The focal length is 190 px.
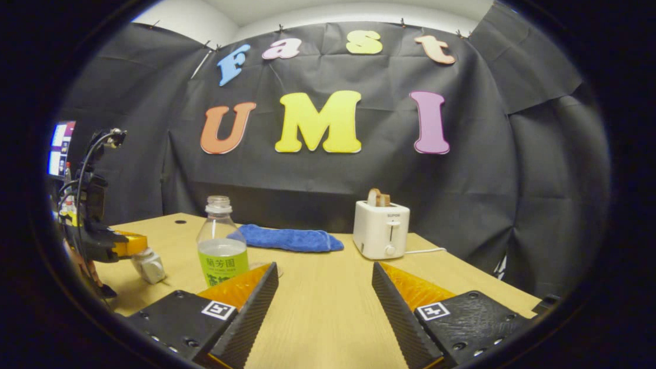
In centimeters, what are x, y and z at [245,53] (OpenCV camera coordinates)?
(-58.5, -105.0, 92.0)

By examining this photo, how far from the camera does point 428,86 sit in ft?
2.15

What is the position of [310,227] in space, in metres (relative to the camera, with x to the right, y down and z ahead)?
(-0.072, 0.198, 0.745)

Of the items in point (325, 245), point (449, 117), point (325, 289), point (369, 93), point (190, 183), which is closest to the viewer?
point (325, 289)

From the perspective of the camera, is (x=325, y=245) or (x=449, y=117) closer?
(x=325, y=245)

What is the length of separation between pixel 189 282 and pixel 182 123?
1125 millimetres

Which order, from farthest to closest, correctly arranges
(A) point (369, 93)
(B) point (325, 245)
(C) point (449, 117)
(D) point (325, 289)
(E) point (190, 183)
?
1. (E) point (190, 183)
2. (A) point (369, 93)
3. (C) point (449, 117)
4. (B) point (325, 245)
5. (D) point (325, 289)

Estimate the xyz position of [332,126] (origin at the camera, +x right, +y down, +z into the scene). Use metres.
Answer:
(0.017, -0.271, 0.738)

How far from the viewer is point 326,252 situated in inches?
20.92

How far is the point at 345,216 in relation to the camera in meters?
0.72

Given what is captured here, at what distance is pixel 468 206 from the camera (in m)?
0.60

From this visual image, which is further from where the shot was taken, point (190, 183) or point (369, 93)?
point (190, 183)

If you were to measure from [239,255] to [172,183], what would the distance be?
1084 mm

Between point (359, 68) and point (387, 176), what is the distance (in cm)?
62.4

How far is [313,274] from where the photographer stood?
0.39 meters

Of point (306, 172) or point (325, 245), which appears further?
point (306, 172)

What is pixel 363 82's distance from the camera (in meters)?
0.74

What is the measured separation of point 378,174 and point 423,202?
21.9 cm

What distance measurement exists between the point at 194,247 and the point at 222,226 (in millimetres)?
404

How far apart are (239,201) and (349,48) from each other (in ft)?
3.54

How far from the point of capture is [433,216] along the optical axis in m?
0.65

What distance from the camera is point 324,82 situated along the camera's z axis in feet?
2.55

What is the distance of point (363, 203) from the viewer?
568 mm
